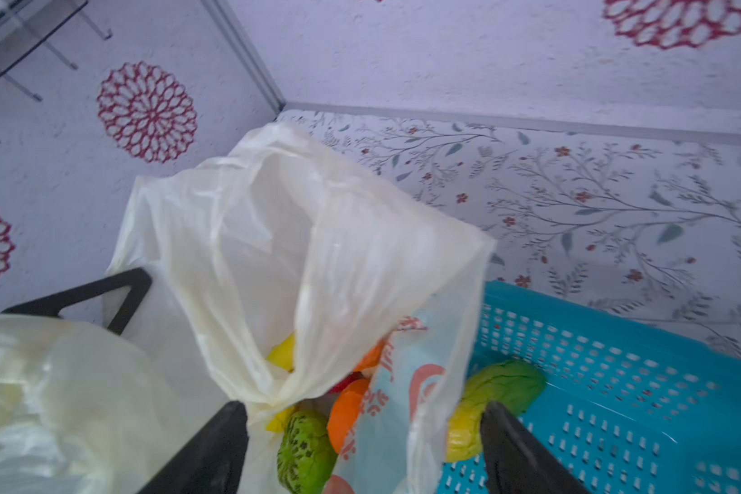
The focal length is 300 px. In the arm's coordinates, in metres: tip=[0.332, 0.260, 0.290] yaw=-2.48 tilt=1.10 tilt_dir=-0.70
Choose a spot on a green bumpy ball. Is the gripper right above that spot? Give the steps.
Green bumpy ball: at (305, 456)
Going straight down, the gripper lands at: (424, 437)
Gap right in the picture ≈ -0.138 m
Gap up in the picture ≈ -0.005 m
Picture right, in the arm's axes = (cos(yaw), sin(yaw)) = (cos(-2.48), sin(-2.48)) = (-0.789, -0.614)
Picture up, in the arm's axes = (-sin(yaw), cos(yaw)) = (0.614, -0.789)
Move = gap right × picture right + gap up × picture up = -0.138 × (-0.789, -0.614) + (-0.005) × (0.614, -0.789) = (0.106, 0.089) m
New position = tip + move = (0.332, 0.260) + (0.106, 0.089) = (0.438, 0.349) m
Length of the move = √(0.106² + 0.089²) = 0.138 m
Lined up (within 0.02 m)? 0.138 ≥ 0.02, so no
